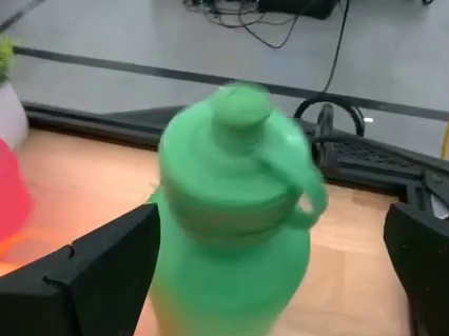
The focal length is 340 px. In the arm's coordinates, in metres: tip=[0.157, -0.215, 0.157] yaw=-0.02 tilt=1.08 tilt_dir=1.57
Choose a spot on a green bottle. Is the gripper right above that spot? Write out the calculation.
Green bottle: pixel (239, 172)
Where the gripper would land: (269, 228)
Error right in the image ≈ -0.009 m
Error up in the image ≈ 0.014 m
Image right, in the arm's axes = (cos(yaw), sin(yaw)) = (cos(-0.02), sin(-0.02)) = (1.000, -0.020)
Image up, in the arm's axes = (-sin(yaw), cos(yaw)) = (0.020, 1.000)
Move = error right * image right + error up * image up = -0.009 * (1.000, -0.020) + 0.014 * (0.020, 1.000) = (-0.009, 0.014) m
Goal = tip + move = (0.157, -0.215) + (-0.009, 0.014) = (0.148, -0.201) m
Distance to move = sqrt((-0.009)^2 + 0.014^2) = 0.017 m
Lined up (within 0.02 m)? 0.017 < 0.02, so yes
